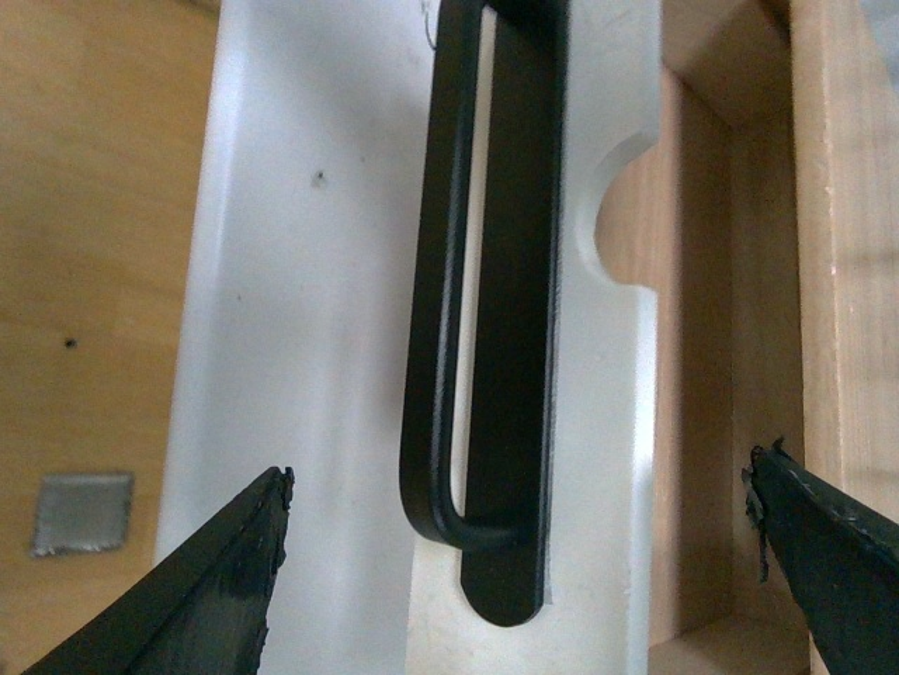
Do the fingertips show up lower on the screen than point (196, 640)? No.
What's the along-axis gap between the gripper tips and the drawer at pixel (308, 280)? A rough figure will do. 20 centimetres.
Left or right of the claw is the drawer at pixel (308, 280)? Left.
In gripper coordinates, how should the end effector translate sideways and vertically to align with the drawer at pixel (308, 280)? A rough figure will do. Left 8 centimetres, then down 5 centimetres.
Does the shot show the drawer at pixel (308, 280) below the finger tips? No.
